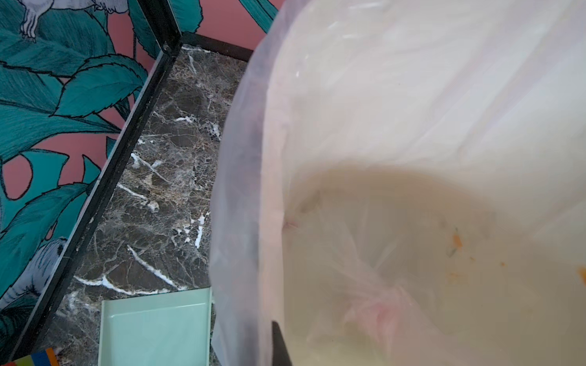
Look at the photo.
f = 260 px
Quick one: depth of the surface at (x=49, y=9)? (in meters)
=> About 0.249 m.
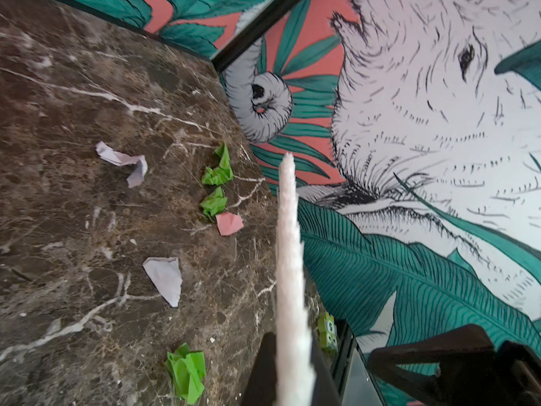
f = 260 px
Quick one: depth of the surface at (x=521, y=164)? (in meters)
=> About 0.453 m.
